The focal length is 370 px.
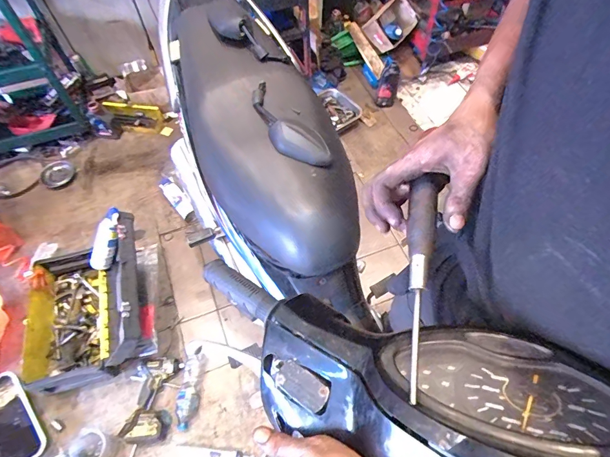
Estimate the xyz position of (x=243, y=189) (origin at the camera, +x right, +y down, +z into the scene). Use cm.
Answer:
(-11.1, -7.0, 66.4)

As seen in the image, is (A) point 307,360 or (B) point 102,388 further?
(B) point 102,388

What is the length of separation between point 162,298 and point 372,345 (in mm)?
1317

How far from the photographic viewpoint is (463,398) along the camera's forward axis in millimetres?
300

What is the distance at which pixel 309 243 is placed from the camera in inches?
26.58

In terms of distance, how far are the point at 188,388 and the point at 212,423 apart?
0.14 meters

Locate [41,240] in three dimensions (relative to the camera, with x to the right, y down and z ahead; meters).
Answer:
(-1.246, 0.055, 1.741)

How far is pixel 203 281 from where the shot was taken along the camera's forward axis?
1504 mm

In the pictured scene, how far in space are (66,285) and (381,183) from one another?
165.5cm

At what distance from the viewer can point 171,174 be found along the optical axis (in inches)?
69.60

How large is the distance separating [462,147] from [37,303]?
5.264 ft

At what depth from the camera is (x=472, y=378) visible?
0.31 metres

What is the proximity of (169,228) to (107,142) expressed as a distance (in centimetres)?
92.9

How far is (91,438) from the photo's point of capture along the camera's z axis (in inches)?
45.82

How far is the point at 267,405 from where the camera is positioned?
0.36 metres

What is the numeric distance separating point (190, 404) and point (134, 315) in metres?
0.36

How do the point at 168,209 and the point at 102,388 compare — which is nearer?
the point at 102,388

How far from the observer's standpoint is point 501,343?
32.3cm

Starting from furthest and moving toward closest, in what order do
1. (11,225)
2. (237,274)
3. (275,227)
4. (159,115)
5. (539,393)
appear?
(159,115)
(11,225)
(275,227)
(237,274)
(539,393)

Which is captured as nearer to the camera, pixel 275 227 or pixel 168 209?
pixel 275 227

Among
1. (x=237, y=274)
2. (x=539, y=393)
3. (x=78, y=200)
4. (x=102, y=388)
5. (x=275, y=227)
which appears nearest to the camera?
(x=539, y=393)

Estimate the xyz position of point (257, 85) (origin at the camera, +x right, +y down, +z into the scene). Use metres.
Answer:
(-0.096, -0.286, 0.738)

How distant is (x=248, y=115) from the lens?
71.7 centimetres
